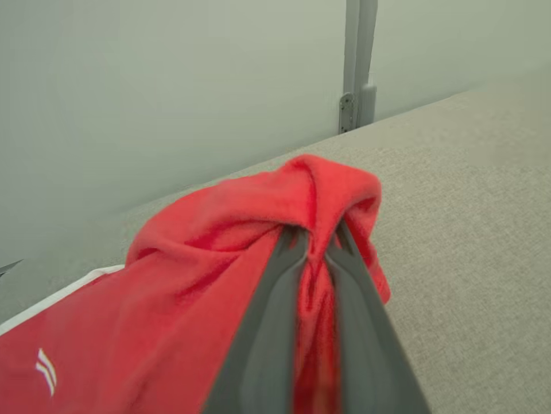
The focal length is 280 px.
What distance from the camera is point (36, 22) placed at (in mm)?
387

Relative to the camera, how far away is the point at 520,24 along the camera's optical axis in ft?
2.088

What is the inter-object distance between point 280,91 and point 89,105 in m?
0.345

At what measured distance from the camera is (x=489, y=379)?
192mm

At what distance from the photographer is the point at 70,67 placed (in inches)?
17.39

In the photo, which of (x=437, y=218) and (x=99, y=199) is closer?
(x=437, y=218)

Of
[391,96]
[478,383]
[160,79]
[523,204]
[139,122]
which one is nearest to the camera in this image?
[478,383]

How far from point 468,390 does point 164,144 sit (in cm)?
60.3

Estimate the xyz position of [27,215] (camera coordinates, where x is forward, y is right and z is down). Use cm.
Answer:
(61.2, -51.2, 1.7)

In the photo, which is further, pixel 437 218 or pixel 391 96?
pixel 391 96

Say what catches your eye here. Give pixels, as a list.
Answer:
- garment (211, 230)

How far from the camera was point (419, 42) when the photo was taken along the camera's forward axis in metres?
0.601

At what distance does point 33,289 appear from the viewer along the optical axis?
31.7 cm

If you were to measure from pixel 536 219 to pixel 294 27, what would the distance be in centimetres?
47.7

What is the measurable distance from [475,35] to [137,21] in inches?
29.61

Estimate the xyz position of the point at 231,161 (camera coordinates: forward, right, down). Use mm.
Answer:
(680, -104, -109)

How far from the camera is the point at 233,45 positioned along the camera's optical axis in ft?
1.606

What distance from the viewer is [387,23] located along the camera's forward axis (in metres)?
0.547
